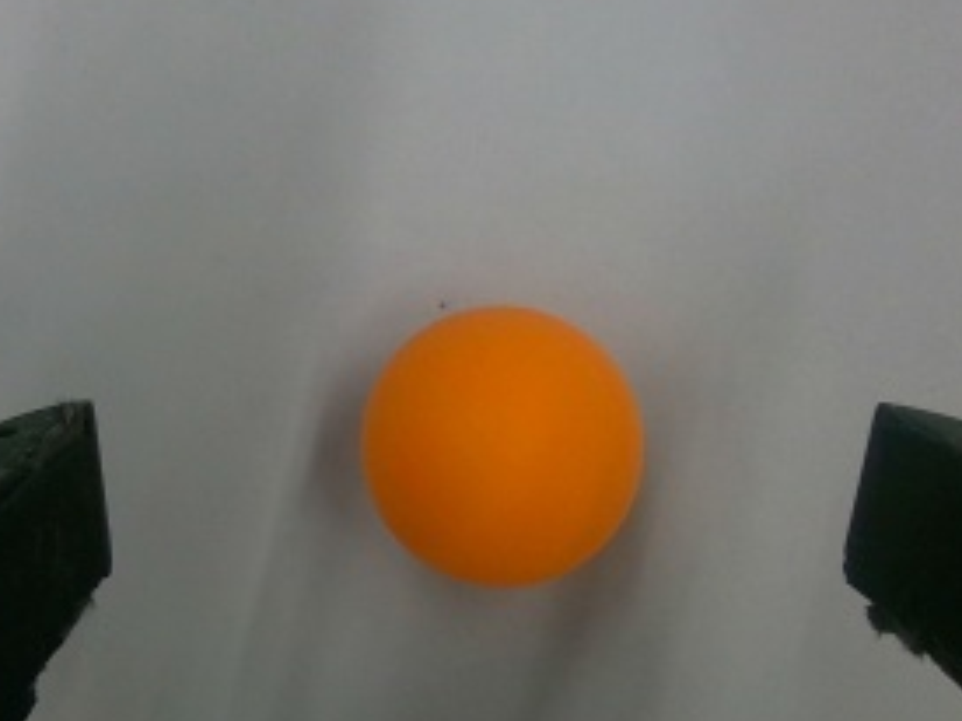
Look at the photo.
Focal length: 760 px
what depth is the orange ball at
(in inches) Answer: 4
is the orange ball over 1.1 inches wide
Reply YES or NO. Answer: YES
